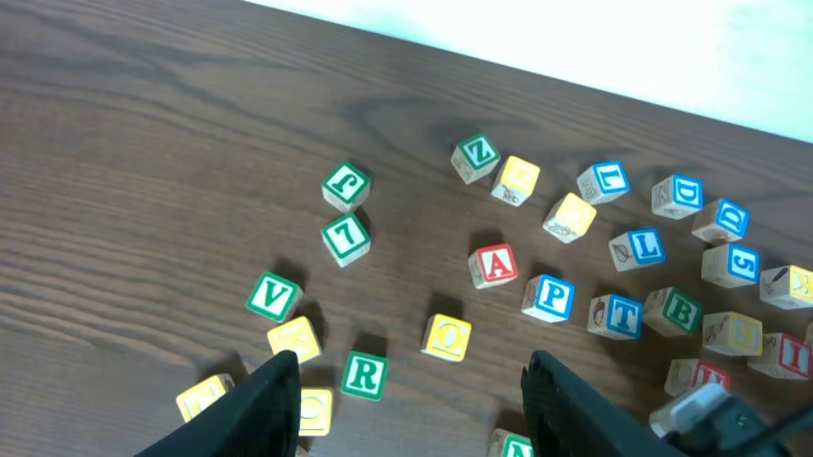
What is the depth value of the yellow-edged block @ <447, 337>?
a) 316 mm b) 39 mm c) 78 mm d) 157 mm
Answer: a
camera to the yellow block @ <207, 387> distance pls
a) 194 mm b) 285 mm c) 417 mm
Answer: b
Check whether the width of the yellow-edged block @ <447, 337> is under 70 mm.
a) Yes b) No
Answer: a
